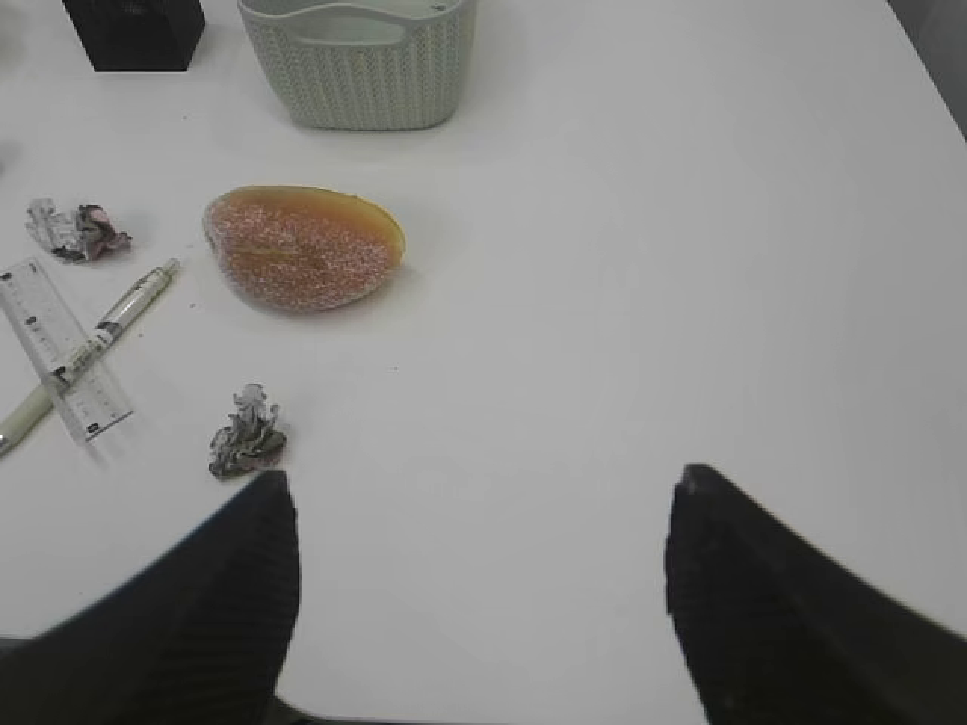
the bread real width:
7.0 centimeters
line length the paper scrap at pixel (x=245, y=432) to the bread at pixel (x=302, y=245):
10.1 centimeters
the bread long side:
10.5 centimeters
